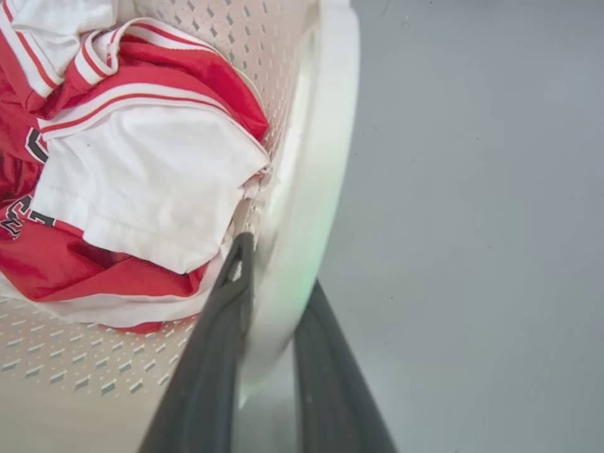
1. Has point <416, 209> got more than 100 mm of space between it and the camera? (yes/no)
yes
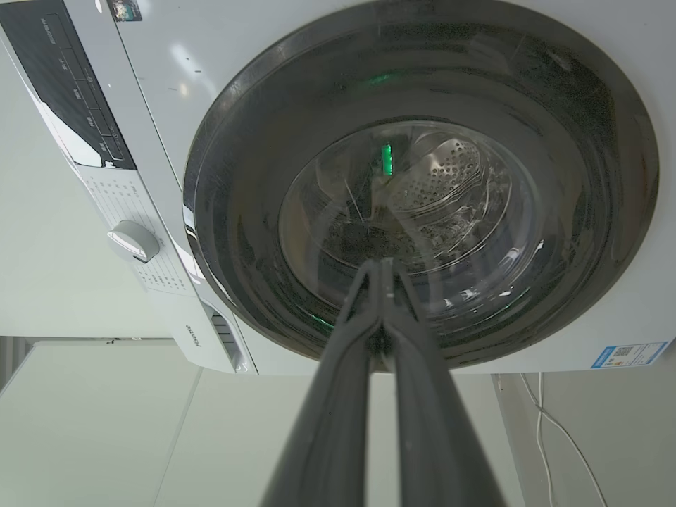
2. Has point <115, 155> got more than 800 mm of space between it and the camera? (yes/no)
no
